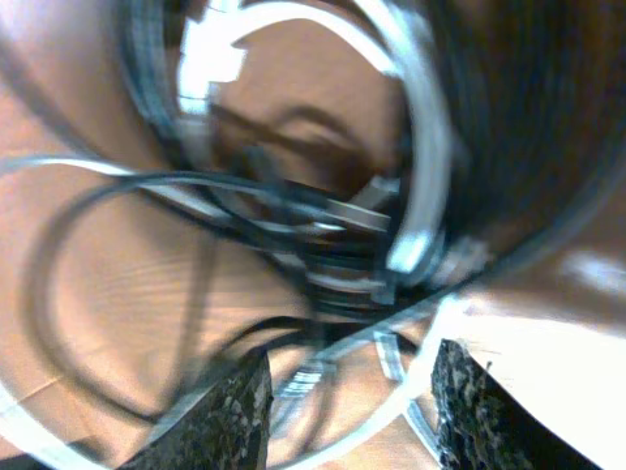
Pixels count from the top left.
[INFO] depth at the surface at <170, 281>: 24.9 cm
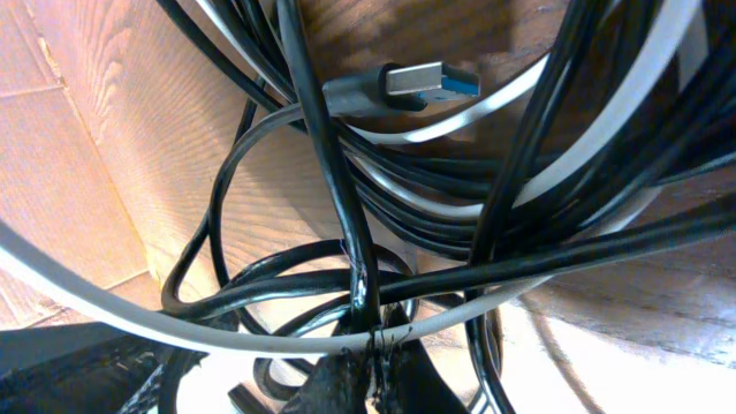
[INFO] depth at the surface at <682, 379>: 7.2 cm
